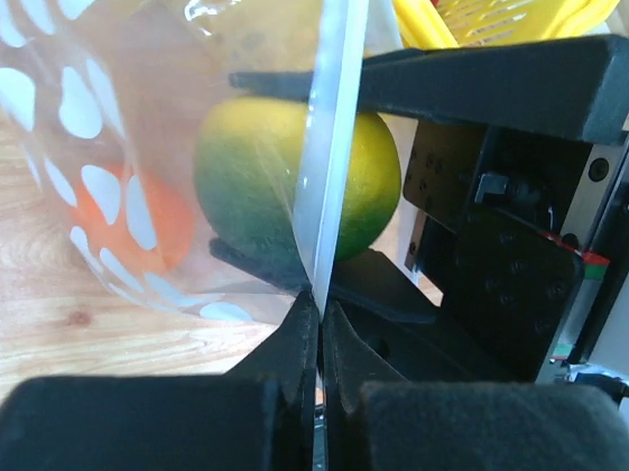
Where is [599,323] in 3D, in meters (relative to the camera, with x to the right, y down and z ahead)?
(0.073, 0.023, 0.109)

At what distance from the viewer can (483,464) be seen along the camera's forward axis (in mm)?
30

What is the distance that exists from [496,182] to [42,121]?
32.6cm

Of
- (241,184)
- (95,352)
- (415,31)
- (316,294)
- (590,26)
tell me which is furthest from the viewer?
(95,352)

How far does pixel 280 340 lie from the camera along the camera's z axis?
101 millimetres

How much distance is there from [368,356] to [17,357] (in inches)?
12.74

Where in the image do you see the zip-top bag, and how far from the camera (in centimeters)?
[80, 102], 34.1 centimeters

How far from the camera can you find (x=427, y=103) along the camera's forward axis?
0.397 feet

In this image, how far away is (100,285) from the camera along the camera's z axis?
1.116 feet

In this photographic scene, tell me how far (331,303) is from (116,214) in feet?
0.87

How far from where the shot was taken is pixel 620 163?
10.3 centimetres

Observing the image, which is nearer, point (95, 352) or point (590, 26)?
point (590, 26)

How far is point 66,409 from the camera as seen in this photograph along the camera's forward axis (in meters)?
0.03

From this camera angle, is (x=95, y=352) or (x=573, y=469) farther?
(x=95, y=352)

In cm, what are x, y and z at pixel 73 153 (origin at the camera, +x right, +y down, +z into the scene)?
(-18.4, -6.3, 33.8)

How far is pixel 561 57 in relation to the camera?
0.09 m

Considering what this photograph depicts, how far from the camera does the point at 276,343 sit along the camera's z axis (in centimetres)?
9.8

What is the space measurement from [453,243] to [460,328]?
49 millimetres
